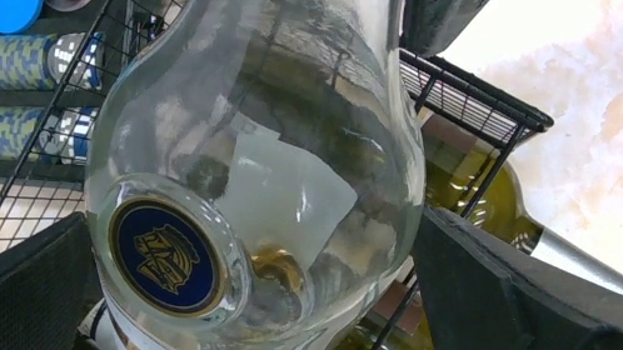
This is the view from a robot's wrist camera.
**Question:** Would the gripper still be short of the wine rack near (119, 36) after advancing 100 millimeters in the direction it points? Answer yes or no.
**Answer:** yes

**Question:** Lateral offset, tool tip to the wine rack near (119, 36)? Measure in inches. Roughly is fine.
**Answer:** 4 inches left

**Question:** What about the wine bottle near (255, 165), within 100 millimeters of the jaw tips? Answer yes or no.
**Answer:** yes

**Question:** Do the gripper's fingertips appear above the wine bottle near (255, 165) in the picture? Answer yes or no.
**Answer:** no

